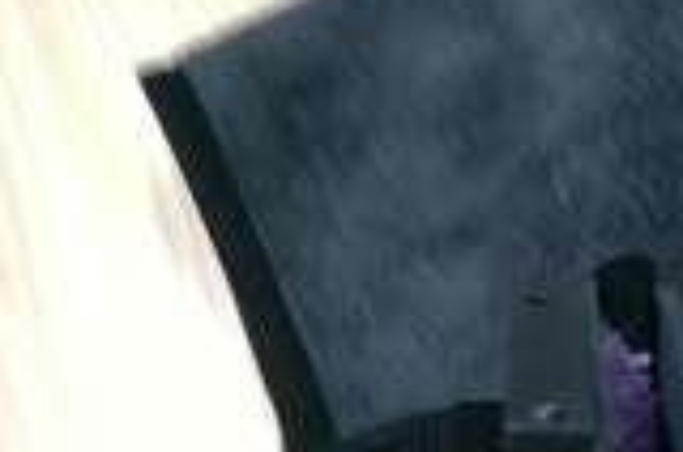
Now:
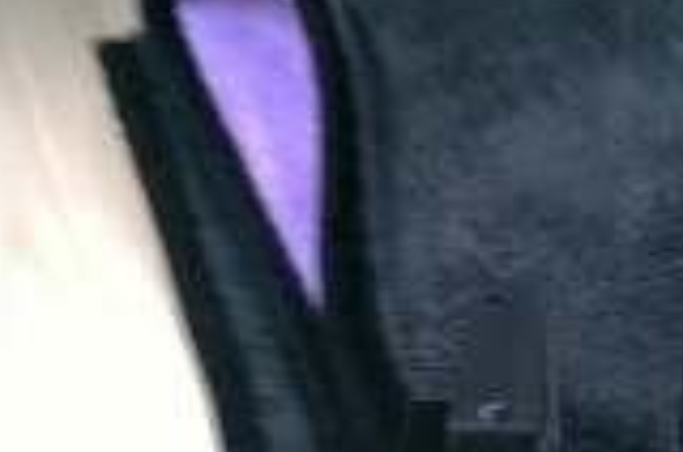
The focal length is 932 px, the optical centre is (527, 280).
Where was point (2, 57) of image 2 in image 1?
out of view
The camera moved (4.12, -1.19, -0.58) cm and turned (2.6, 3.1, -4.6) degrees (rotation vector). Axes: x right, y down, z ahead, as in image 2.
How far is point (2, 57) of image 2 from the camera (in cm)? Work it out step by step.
Same point in image 1: out of view, so can't triangulate
Depth by eye ≈ 26.2 cm
